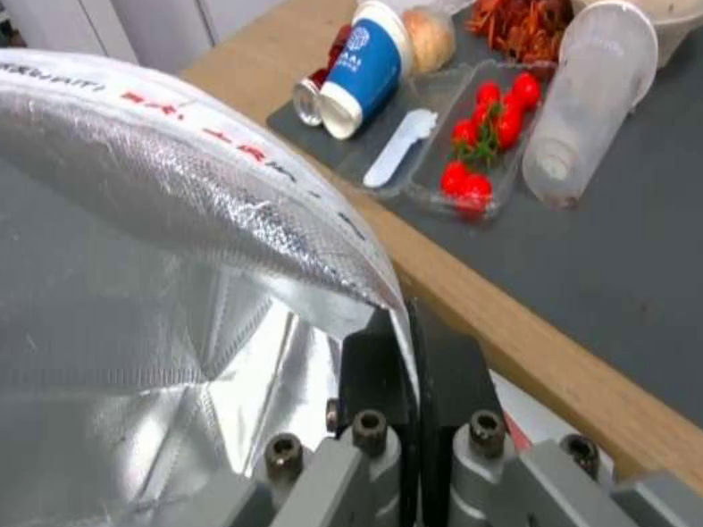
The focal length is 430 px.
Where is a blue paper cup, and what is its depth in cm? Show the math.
Pixel: (374, 62)
Opposite edges: (337, 60), (396, 87)
Size in pixels = sqrt((396 - 337)^2 + (87 - 60)^2) = 65 px
True size: about 7.8 cm
Depth = focal length * true size / size in pixels = 430 * 7.8 / 65 = 51.6 cm
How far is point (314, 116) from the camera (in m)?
0.570
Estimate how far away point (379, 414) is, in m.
0.095
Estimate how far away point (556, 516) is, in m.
0.072
